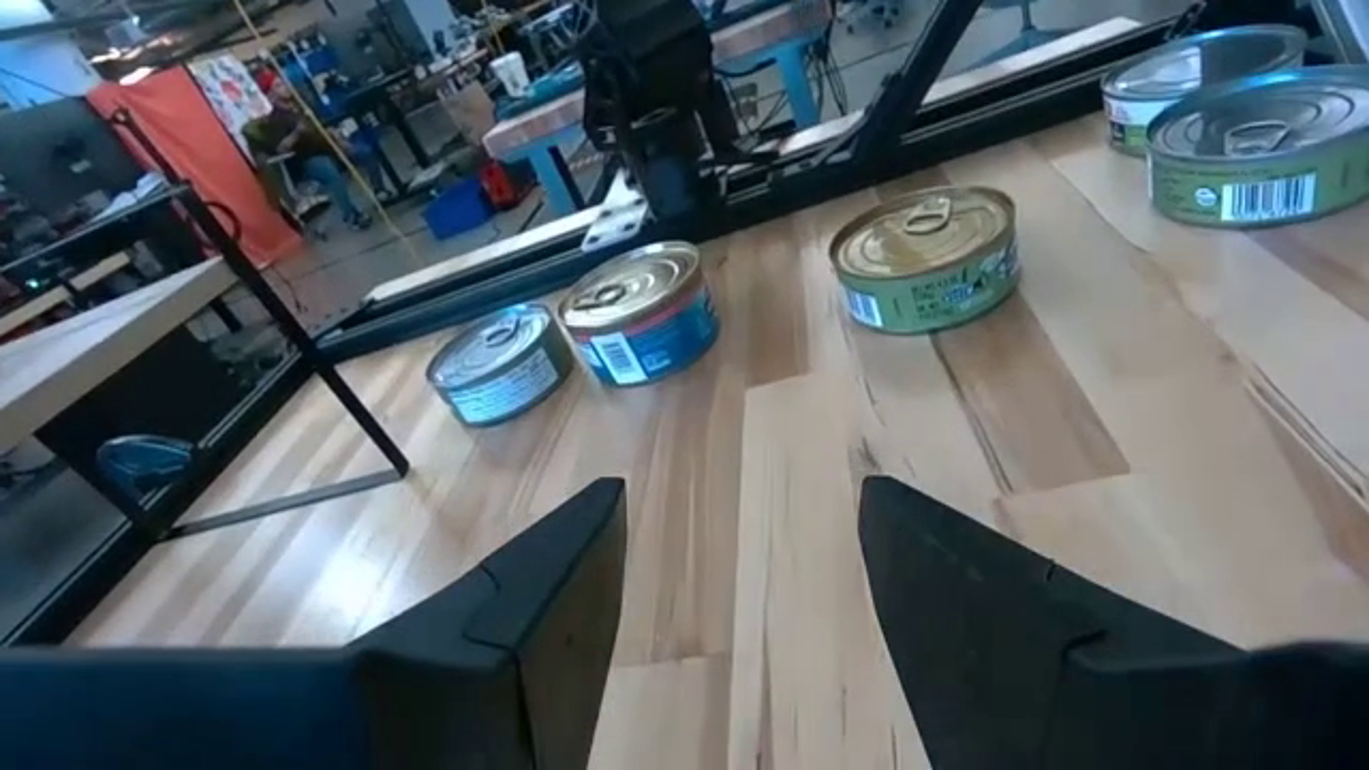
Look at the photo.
Q1. Do you think the green-labelled tin @ column 925, row 253 is narrow enough for the gripper fingers if they open to 1 in?
A1. nope

Q2. Is the silver-lidded tin @ column 1205, row 60 found to the left or right of the green-labelled tin @ column 925, row 253 in this wrist-cam image?
A2. right

Q3. Tell me if the green-labelled tin @ column 925, row 253 is up or down from the silver-lidded tin @ column 1205, row 60 in this photo.
A3. down

